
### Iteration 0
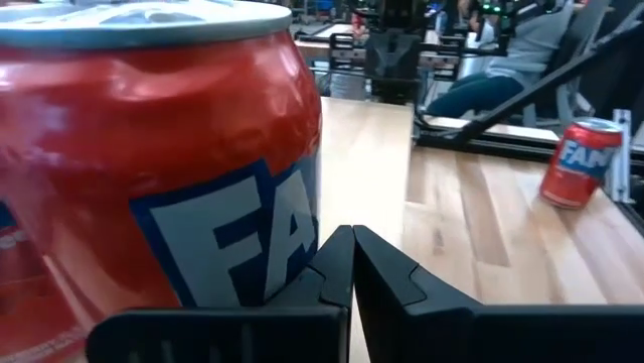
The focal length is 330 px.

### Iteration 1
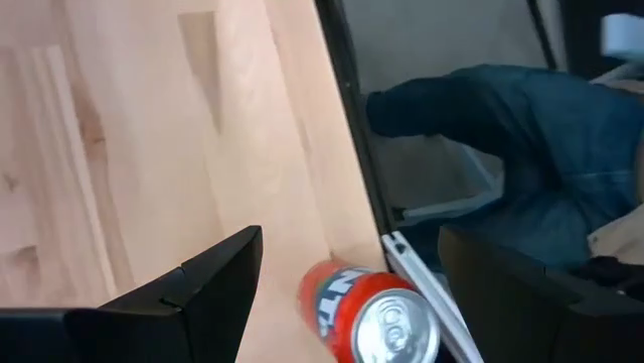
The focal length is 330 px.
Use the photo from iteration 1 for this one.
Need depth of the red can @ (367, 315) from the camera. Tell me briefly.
It's 19.0 centimeters away.

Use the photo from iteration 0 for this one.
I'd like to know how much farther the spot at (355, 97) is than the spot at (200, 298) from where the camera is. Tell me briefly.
About 39.9 centimeters further away.

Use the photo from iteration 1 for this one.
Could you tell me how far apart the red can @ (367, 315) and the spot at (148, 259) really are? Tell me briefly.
I get 18.7 centimeters.

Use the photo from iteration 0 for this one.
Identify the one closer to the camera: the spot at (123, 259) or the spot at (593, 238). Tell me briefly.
The spot at (123, 259) is closest.

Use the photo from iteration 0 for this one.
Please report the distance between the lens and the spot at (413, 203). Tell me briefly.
48.3 centimeters or so.

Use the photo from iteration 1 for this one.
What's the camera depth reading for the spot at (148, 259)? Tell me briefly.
26.6 centimeters from the camera.

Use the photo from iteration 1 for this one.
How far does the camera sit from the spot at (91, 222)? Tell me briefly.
It's roughly 25.7 centimeters from the lens.

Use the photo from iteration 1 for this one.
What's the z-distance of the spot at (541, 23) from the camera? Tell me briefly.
Somewhere near 156.8 centimeters.

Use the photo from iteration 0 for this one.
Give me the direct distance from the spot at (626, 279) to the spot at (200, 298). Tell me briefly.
Best guess: 47.8 centimeters.

